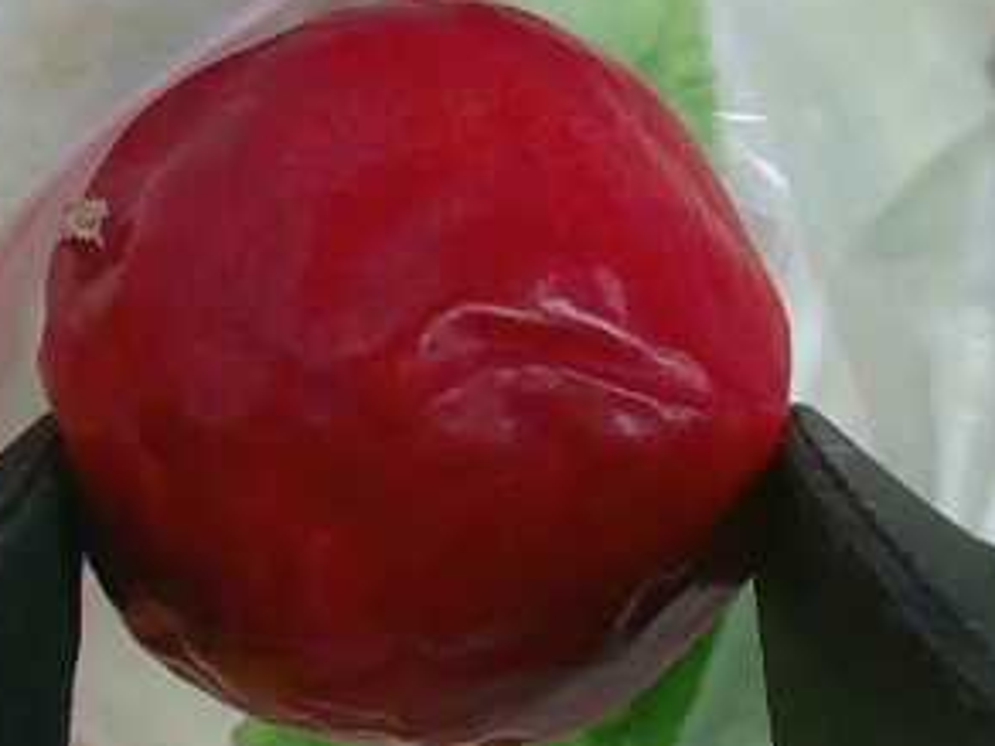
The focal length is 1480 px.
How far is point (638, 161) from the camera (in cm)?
12.4
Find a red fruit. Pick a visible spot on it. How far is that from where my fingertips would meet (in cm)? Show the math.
Where the fingertips would meet: pixel (436, 444), depth ≈ 14.9 cm
Red fruit: pixel (417, 345), depth ≈ 11.3 cm
Forward = object depth - fingertip depth = 11.3 - 14.9 = -3.6 cm
Right of the fingertips ≈ -0.1 cm
Down from the fingertips ≈ -1.2 cm
Distance = √(forward² + right² + down²) = √((-3.6)² + (-0.1)² + (-1.2)²) = 3.8 cm
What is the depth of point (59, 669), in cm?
12.1
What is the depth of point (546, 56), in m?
0.128
